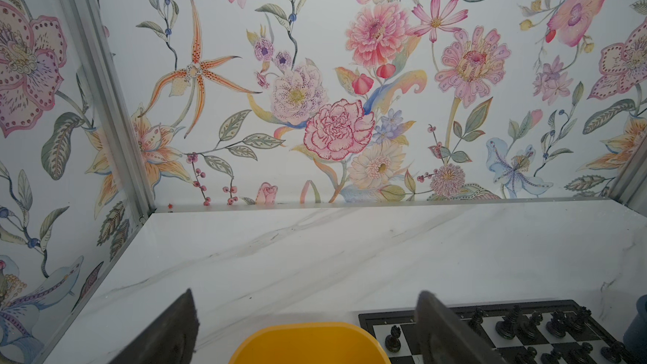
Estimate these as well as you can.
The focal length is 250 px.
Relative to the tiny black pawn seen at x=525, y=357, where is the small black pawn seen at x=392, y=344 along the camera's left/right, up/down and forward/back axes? 151 mm left, 8 mm up, 9 mm forward
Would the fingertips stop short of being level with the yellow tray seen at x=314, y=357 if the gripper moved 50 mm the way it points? Yep
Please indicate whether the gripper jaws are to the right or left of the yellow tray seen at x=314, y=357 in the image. Left
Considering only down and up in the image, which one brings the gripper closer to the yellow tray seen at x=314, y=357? Down
